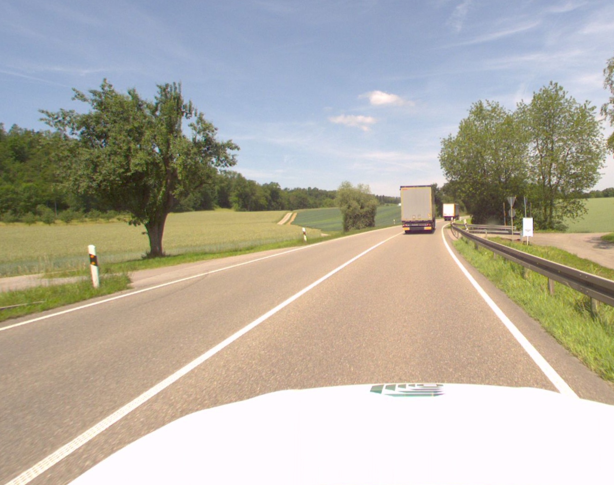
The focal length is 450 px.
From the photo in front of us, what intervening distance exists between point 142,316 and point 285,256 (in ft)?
37.7

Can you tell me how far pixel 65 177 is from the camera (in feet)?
96.7

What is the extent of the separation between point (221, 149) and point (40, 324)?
22.0 meters

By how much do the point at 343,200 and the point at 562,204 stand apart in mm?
39384

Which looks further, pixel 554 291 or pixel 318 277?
pixel 318 277

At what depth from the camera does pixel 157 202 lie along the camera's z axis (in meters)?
29.8

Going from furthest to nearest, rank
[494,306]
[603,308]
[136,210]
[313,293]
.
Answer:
[136,210] > [313,293] > [494,306] > [603,308]

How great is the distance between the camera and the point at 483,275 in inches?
421

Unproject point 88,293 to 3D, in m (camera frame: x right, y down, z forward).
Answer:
(-4.31, 1.01, 10.52)

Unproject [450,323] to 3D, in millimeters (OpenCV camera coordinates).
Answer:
(2031, 1130, 6089)

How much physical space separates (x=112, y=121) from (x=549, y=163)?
121 feet

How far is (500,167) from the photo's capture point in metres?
47.2

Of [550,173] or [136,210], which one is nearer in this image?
[136,210]

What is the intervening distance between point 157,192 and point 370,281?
22.9 metres

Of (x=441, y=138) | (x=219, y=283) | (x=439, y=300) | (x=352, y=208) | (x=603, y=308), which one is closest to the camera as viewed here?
(x=603, y=308)

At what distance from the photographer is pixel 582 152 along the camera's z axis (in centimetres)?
3919

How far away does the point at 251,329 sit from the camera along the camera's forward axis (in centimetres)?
661

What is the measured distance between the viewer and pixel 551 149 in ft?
140

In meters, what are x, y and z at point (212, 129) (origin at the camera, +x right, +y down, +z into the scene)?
(-5.17, -6.50, 27.45)

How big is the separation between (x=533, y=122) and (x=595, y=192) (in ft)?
34.9

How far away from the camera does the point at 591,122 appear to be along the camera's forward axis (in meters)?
39.8

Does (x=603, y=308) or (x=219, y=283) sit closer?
(x=603, y=308)

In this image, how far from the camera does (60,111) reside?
30.0 meters
